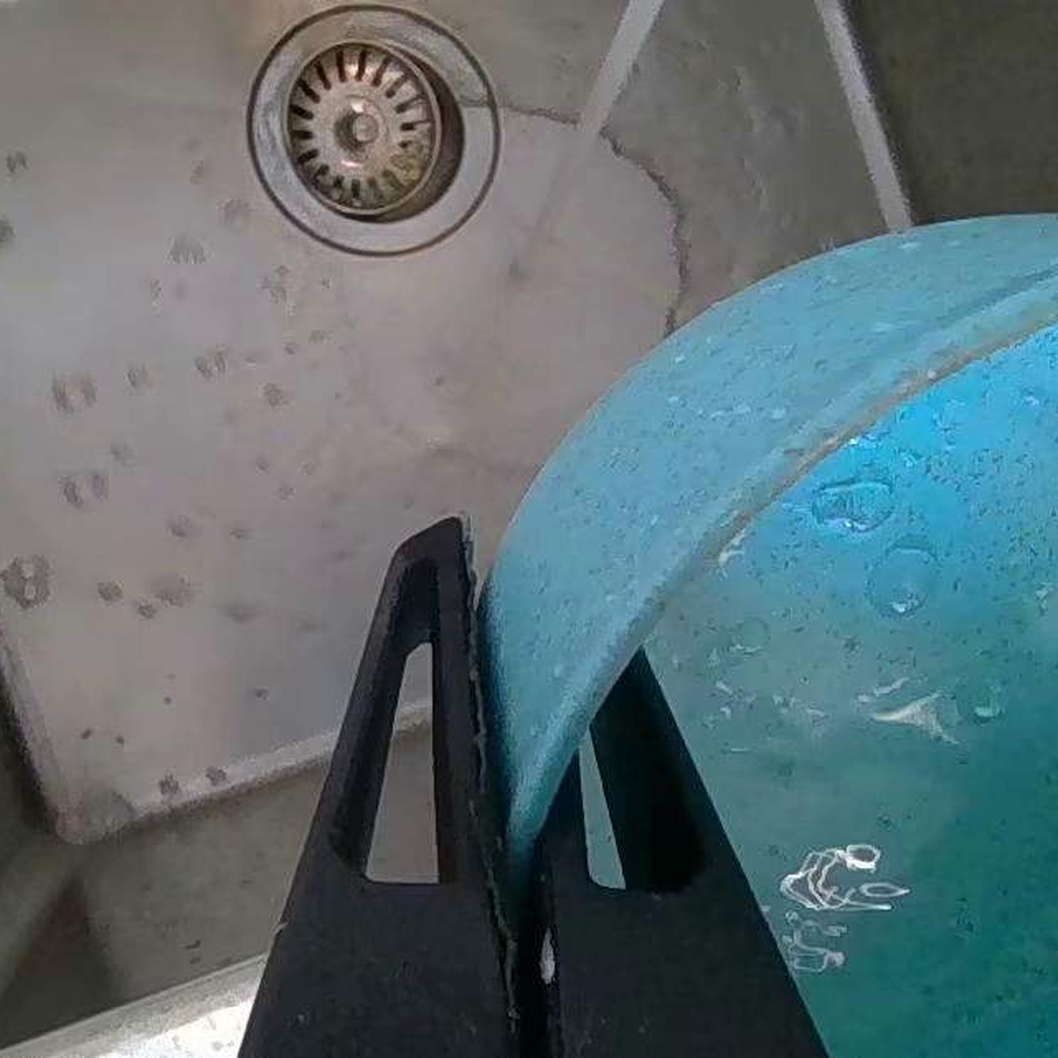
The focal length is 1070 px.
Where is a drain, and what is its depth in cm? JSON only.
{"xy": [370, 96], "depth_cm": 52.0}
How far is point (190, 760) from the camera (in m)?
0.49
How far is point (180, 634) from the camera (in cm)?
49.5
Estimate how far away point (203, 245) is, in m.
0.51
